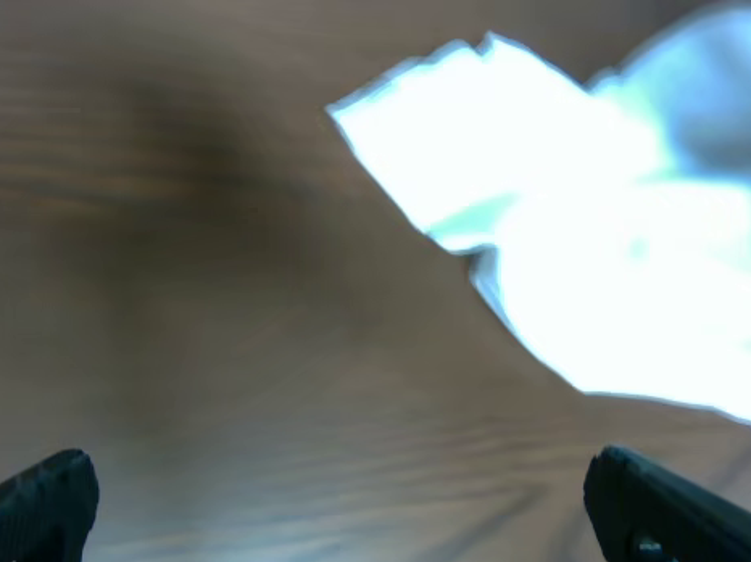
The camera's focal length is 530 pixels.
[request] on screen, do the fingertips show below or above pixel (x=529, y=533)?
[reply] above
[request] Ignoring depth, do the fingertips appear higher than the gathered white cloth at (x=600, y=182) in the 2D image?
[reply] no
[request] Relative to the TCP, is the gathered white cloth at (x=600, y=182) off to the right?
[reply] yes
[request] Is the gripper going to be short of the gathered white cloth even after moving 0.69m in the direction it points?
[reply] no
